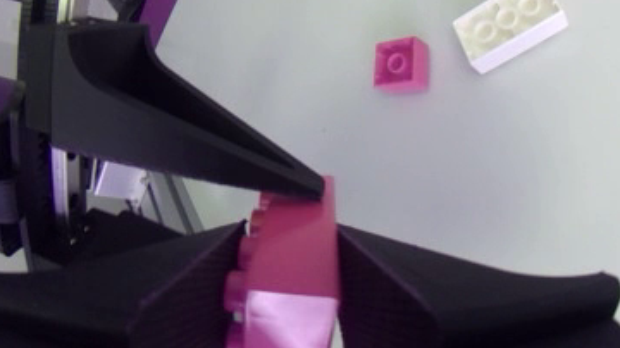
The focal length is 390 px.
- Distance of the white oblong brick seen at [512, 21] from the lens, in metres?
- The white oblong brick seen at [512, 21] lies at roughly 0.185 metres from the camera.
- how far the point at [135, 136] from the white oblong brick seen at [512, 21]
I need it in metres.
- distance from the point at [135, 136] to the white oblong brick seen at [512, 21] is roughly 0.197 metres
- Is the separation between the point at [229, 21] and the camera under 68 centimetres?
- Yes.
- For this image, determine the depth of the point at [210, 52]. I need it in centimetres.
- From where the picture was taken, the point at [210, 52] is about 46.6 centimetres away.
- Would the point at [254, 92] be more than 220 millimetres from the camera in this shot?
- Yes.
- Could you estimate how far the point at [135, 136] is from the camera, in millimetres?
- From the viewpoint of this photo, the point at [135, 136] is 92 millimetres away.
